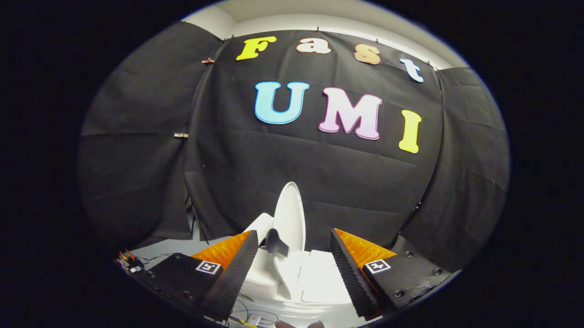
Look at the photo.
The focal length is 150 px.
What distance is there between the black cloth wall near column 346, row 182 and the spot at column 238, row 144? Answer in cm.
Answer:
74.8 cm
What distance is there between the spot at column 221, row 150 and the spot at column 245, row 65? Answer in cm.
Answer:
76.8 cm
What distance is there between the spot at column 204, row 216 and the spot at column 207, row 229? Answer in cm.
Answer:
20.8 cm
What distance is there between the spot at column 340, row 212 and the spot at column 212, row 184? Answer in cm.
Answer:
98.2 cm
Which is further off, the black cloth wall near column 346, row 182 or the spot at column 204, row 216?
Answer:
the spot at column 204, row 216
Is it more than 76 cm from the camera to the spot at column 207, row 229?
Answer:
yes
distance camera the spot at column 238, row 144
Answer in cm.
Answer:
91.7 cm
